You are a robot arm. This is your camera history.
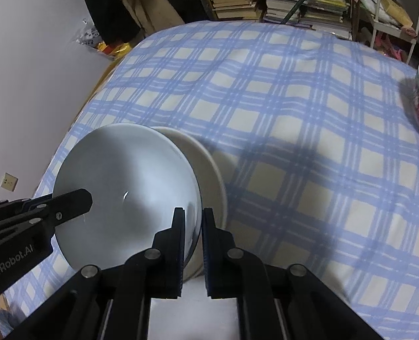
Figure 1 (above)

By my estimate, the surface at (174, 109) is 25.2 cm from the camera.
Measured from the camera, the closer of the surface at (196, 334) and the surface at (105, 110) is the surface at (196, 334).
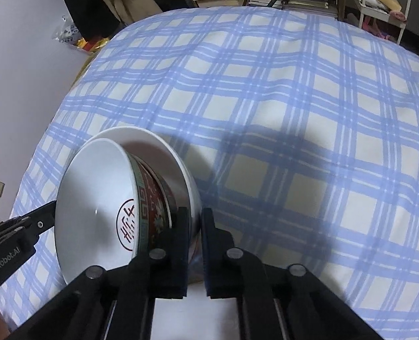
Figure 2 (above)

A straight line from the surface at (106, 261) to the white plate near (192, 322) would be 8.8 cm long.
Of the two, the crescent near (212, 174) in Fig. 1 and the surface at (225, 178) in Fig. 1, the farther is the surface at (225, 178) in Fig. 1.
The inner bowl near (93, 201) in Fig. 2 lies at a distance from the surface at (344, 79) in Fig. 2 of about 27.5 cm.
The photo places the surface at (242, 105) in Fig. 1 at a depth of 22.6 cm.
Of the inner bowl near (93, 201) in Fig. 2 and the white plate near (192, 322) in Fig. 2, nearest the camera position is the white plate.
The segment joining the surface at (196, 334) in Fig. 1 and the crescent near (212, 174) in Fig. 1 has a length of 15.1 cm.
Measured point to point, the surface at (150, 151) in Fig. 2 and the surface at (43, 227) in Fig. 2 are 11.2 cm apart.
